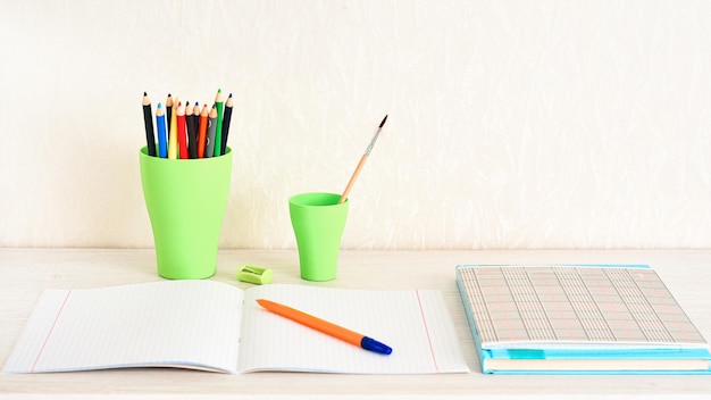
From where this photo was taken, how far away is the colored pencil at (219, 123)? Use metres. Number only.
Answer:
1.044
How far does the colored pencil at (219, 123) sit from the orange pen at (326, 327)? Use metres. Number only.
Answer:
0.212
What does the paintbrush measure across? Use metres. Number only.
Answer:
0.005
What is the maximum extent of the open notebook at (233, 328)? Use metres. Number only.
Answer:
0.348
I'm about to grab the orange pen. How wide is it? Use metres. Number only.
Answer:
0.009
